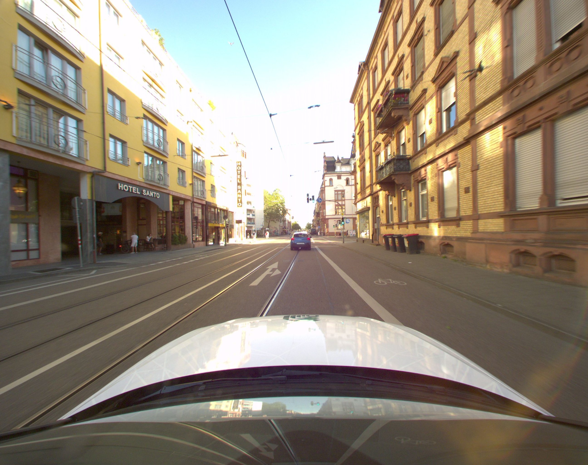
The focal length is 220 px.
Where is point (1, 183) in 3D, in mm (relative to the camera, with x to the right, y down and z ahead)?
(-11674, -1860, 8659)

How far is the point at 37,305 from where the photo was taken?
5068 millimetres

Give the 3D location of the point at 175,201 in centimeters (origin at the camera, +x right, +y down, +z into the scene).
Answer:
(-1216, -291, 2188)

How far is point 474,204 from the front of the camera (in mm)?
7857

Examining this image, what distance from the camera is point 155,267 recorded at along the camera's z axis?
10978 mm

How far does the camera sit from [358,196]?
24.8 meters

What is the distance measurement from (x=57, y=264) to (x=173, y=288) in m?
11.7

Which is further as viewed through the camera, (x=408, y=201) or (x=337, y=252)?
(x=337, y=252)

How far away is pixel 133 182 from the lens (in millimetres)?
15059

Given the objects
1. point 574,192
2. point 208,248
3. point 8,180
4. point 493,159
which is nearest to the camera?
point 574,192

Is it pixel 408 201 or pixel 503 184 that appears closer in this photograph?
pixel 503 184

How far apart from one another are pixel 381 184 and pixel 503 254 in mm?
9319

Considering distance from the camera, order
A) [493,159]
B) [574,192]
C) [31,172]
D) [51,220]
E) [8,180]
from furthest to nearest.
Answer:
[51,220] > [31,172] > [8,180] > [493,159] > [574,192]

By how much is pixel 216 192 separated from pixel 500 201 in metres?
28.4

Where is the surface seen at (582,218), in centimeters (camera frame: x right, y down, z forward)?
(620, -26, 480)

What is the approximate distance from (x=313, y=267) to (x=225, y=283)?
3819 mm

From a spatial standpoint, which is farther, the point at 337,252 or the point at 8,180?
the point at 337,252

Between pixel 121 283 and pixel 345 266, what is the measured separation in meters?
8.04

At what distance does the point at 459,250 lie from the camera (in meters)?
8.81

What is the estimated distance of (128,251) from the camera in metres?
18.1

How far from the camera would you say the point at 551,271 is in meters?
5.42

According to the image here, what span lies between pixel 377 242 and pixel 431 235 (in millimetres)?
7510

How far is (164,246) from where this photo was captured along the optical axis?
819 inches
